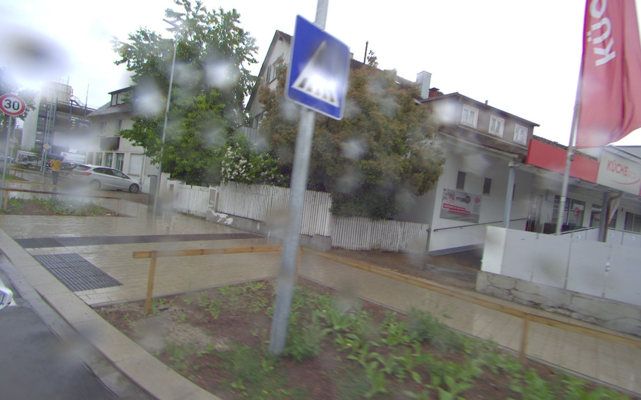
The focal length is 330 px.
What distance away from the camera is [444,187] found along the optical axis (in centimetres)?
1138

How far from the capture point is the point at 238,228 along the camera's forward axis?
38.5 feet

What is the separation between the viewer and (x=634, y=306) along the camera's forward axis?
17.8 feet

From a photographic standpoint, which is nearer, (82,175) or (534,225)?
(534,225)

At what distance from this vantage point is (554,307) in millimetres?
5956

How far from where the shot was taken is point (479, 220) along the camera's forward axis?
12.3m

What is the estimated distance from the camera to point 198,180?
48.2 feet

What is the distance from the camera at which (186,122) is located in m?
14.7

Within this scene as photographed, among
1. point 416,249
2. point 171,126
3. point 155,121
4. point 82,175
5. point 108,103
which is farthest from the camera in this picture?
point 108,103

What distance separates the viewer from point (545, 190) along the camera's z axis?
1599cm

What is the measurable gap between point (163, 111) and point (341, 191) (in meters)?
13.9

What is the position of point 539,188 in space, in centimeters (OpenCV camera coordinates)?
(1041, -95, 1580)

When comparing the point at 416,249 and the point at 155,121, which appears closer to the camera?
the point at 416,249

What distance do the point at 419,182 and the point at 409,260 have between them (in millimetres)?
2193

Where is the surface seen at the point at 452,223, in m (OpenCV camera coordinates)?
(4.62, 0.49, 11.68)

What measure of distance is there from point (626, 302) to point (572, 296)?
2.32 feet

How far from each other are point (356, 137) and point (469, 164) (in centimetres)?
579

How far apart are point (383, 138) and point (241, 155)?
5.19 meters

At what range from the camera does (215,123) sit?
1532cm

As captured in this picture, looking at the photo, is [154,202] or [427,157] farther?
[154,202]

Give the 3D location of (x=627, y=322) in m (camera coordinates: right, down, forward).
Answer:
(4.95, 1.78, 5.33)

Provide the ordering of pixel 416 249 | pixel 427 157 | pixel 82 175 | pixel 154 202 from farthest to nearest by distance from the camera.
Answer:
1. pixel 82 175
2. pixel 154 202
3. pixel 416 249
4. pixel 427 157

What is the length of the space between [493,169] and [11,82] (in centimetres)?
8616
